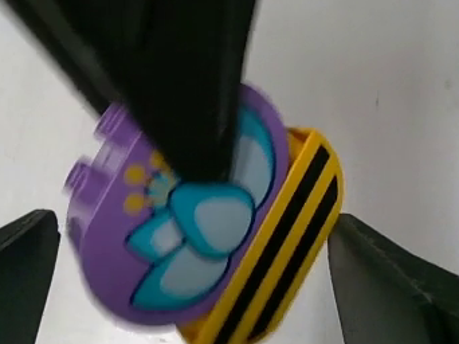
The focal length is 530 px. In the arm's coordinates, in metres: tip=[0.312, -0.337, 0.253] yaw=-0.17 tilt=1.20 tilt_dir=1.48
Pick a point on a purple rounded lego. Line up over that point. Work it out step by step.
Purple rounded lego: pixel (160, 241)
Spot straight below the gripper: (189, 224)
Error right in the image ≈ 0.001 m
Error up in the image ≈ -0.009 m
Image right, in the arm's axes = (cos(yaw), sin(yaw)) = (cos(-0.17), sin(-0.17)) = (0.986, -0.169)
Image up, in the arm's axes = (-sin(yaw), cos(yaw)) = (0.169, 0.986)
Move = error right × image right + error up × image up = 0.001 × (0.986, -0.169) + (-0.009) × (0.169, 0.986) = (-0.001, -0.009) m
Target = tip + move = (0.312, -0.337) + (-0.001, -0.009) = (0.311, -0.346) m
Length of the move = √((-0.001)² + (-0.009)²) = 0.009 m
Lined up already (within 0.02 m)? 0.009 < 0.02, so yes
